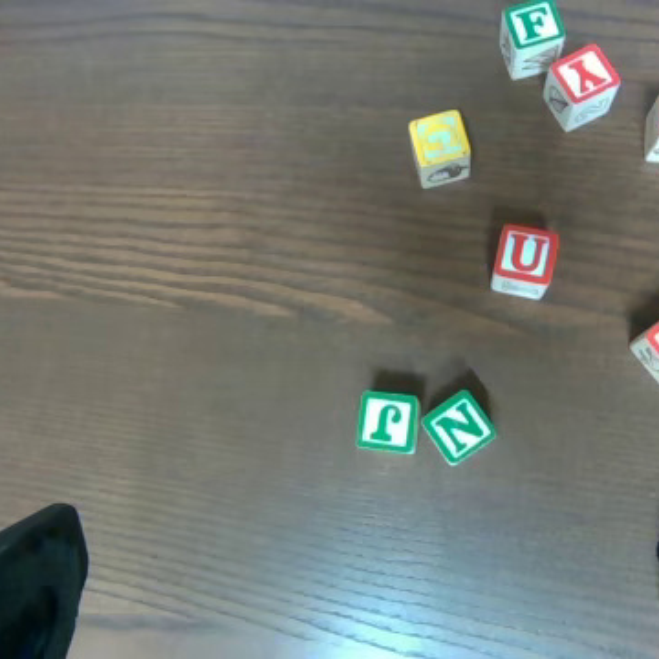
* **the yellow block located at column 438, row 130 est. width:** 2.9 centimeters
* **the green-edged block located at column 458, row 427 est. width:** 2.8 centimeters
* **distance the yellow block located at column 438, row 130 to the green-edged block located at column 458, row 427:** 16.9 centimeters
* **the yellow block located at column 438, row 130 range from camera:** 34.4 centimeters
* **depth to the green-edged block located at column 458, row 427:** 30.9 centimeters
